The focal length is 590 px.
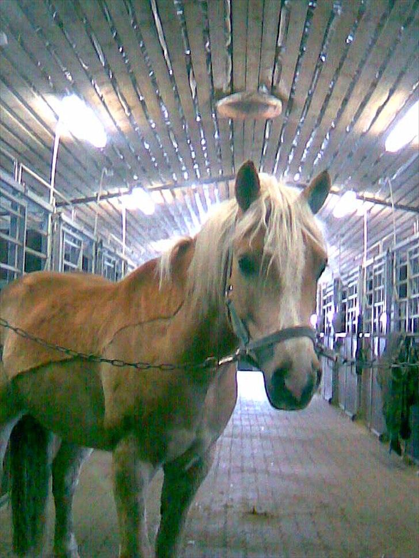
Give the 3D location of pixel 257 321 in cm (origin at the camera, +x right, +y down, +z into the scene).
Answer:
(13, 11, 154)

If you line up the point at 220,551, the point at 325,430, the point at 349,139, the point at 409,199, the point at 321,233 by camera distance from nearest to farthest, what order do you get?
the point at 321,233
the point at 220,551
the point at 349,139
the point at 409,199
the point at 325,430

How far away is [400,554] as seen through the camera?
311 cm

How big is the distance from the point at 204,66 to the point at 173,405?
2.77m

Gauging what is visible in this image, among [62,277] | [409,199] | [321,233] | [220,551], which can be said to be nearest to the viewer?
[321,233]

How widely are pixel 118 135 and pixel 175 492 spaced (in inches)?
133

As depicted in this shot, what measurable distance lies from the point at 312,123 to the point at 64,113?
194cm

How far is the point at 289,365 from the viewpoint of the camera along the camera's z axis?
1419 millimetres

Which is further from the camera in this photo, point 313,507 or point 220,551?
point 313,507

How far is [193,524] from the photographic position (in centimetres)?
353

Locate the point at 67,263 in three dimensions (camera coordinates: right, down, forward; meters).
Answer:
(-1.05, -0.11, 4.31)

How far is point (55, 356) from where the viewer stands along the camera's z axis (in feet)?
6.88

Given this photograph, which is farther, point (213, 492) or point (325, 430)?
point (325, 430)

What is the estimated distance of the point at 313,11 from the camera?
3328 millimetres

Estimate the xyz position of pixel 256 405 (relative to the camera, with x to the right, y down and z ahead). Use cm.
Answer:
(76, 203, 936)

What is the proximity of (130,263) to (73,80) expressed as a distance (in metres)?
3.36

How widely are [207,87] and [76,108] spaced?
94 centimetres

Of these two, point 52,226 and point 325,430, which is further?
point 325,430

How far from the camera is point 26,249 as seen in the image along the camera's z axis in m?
3.59

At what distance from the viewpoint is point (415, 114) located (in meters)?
4.14

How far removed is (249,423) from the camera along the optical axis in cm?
766

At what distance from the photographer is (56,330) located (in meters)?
2.20

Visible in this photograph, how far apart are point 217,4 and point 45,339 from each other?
2.20 meters
